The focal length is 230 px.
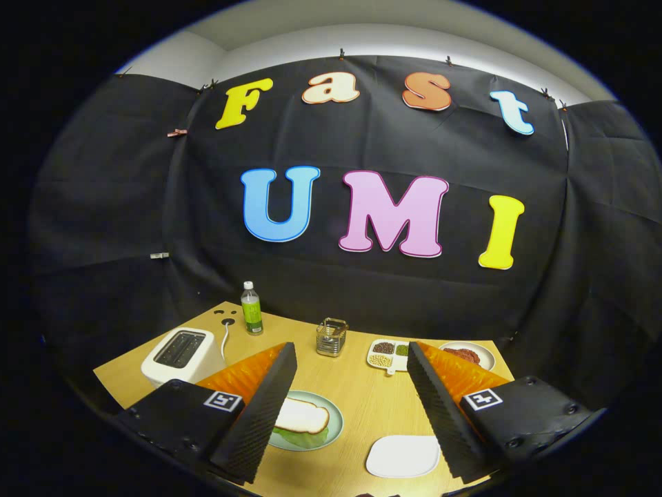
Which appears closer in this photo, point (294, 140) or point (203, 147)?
point (294, 140)

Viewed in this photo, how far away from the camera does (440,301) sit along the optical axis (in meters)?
0.718

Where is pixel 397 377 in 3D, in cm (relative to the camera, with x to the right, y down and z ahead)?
(17.0, 39.7, 49.6)

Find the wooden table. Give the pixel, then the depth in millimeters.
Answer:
[356, 393], 442 millimeters

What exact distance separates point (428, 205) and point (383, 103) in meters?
0.492

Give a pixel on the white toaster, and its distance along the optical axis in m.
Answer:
[178,354], 0.335 m

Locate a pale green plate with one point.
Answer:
[334, 432]

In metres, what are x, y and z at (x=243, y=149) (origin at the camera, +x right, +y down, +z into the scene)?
(-0.390, -0.489, 0.840)

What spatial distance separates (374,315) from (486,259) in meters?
0.476

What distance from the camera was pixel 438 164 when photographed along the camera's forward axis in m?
0.660

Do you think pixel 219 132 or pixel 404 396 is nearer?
pixel 404 396

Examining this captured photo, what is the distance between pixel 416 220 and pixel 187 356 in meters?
0.766

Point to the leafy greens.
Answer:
(295, 436)

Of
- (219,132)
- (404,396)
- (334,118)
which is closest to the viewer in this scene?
(404,396)

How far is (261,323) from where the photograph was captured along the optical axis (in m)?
0.723

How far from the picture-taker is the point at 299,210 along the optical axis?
799mm

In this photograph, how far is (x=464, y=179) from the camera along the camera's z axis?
2.108ft

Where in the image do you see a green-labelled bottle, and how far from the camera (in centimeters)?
(251,308), 68.5 centimeters

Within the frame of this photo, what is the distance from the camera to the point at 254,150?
827mm

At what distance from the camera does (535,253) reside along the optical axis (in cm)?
59.9

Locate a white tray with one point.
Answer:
(403, 456)

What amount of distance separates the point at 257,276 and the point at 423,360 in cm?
85.6

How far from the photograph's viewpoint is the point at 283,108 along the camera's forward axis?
0.776 m
